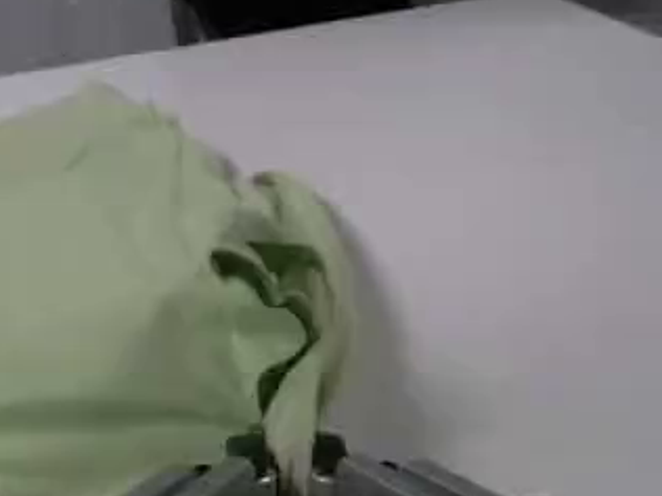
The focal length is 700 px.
<question>Would you say point (76, 57) or point (352, 49) is farther from the camera?</question>
<answer>Point (76, 57).</answer>
<question>How far is point (593, 369) away from point (583, 277)? A rough figure will do.</question>
<answer>5 cm.</answer>
<question>Need to know if point (654, 158) is further from the camera than point (11, 3).</question>
<answer>No.</answer>
